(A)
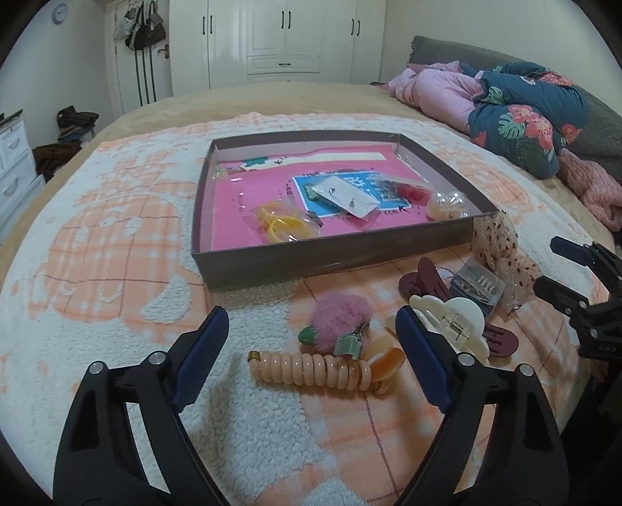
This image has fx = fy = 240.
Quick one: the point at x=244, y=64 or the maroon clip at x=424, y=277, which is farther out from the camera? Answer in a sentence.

Of the pair the maroon clip at x=424, y=277 and the point at x=244, y=64, the one farther out is the point at x=244, y=64.

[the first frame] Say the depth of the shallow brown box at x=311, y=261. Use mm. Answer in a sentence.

The shallow brown box at x=311, y=261 lies at roughly 164 millimeters from the camera.

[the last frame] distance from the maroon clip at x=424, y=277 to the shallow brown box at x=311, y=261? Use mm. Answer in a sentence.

The distance separating the maroon clip at x=424, y=277 and the shallow brown box at x=311, y=261 is roughly 79 millimeters.

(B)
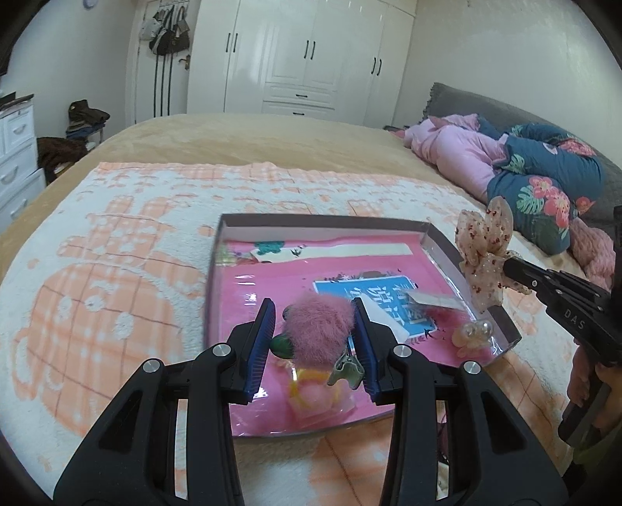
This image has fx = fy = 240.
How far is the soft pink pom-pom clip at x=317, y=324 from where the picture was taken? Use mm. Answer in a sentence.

Seen from the camera, the soft pink pom-pom clip at x=317, y=324 lies at a depth of 94 millimeters.

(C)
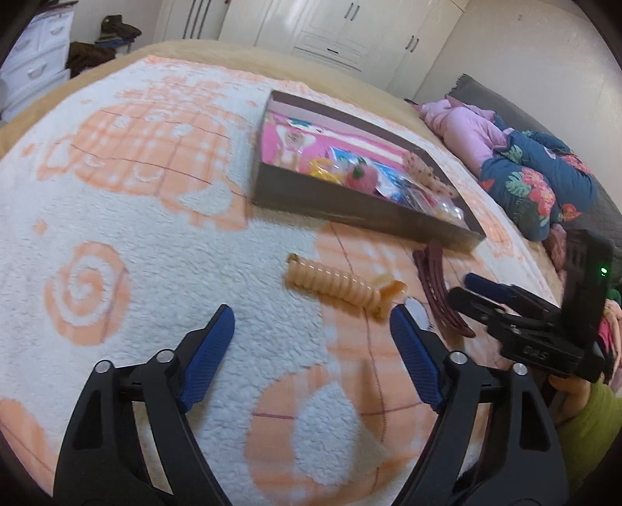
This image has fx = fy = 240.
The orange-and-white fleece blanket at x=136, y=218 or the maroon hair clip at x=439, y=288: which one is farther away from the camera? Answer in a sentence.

Of the orange-and-white fleece blanket at x=136, y=218 and the maroon hair clip at x=439, y=288, the one farther from the camera is the maroon hair clip.

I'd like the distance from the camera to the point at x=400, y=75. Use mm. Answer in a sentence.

From the viewpoint of this photo, the point at x=400, y=75 is 2115 millimeters away.

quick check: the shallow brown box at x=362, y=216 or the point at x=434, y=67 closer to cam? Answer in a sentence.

The nearer to the camera, of the shallow brown box at x=362, y=216 and the point at x=434, y=67, is the shallow brown box at x=362, y=216.

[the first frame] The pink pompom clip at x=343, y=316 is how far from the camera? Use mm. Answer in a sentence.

The depth at the pink pompom clip at x=343, y=316 is 119 millimeters.

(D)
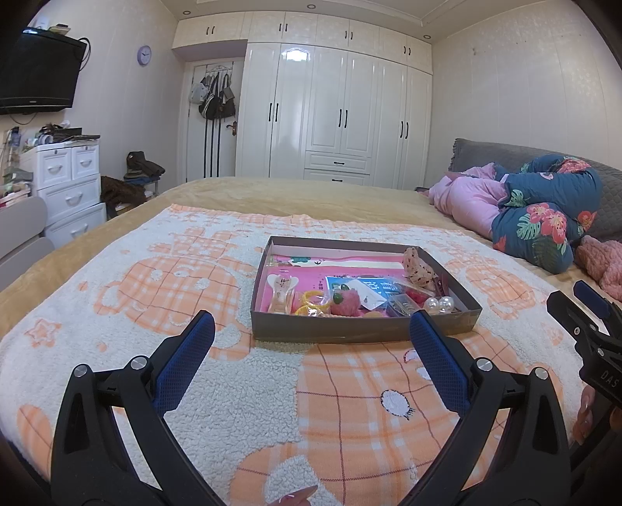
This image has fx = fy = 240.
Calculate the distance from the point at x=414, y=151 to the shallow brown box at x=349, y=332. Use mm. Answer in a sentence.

The straight-line distance between the point at x=414, y=151 and the shallow brown box at x=349, y=332 is 2994 millimeters.

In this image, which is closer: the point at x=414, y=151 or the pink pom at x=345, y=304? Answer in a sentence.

Measured from the camera, the closer of the point at x=414, y=151 and the pink pom at x=345, y=304 is the pink pom at x=345, y=304.

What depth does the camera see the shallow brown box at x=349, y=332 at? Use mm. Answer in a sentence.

The shallow brown box at x=349, y=332 appears at a camera distance of 245 millimeters.

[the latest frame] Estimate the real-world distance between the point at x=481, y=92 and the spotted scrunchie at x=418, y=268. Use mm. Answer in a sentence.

The 3D distance between the point at x=481, y=92 and the spotted scrunchie at x=418, y=268 comes to 2473 millimeters.

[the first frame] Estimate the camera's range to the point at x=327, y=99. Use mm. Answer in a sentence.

The point at x=327, y=99 has a depth from the camera of 779 millimeters.

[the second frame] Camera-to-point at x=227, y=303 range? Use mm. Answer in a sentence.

From where the picture was taken, the point at x=227, y=303 is about 206 millimeters away.

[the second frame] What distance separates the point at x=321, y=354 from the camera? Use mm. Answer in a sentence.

The photo places the point at x=321, y=354 at a depth of 86 millimeters.

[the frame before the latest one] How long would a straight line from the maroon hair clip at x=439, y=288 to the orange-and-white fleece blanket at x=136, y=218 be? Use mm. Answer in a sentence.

Measured point to point, the maroon hair clip at x=439, y=288 and the orange-and-white fleece blanket at x=136, y=218 are 245 millimeters apart.

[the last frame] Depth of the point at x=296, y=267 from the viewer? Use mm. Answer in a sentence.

In camera coordinates, the point at x=296, y=267 has a depth of 406 millimeters.

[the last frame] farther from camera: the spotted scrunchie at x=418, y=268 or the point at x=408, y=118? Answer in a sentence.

Of the spotted scrunchie at x=418, y=268 and the point at x=408, y=118, the one with the larger depth is the point at x=408, y=118.

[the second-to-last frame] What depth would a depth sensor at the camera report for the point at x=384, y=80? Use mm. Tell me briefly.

The point at x=384, y=80 sits 2164 millimeters from the camera.

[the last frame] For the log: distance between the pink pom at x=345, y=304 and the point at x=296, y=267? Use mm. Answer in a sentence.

distance from the pink pom at x=345, y=304 to the point at x=296, y=267 is roughly 146 millimeters

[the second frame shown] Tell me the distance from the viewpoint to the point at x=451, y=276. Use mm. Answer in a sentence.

The camera is separated from the point at x=451, y=276 by 290 millimeters.

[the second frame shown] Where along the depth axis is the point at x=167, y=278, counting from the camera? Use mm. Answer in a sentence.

Along the camera's viewing axis, the point at x=167, y=278 is 209 millimeters out.

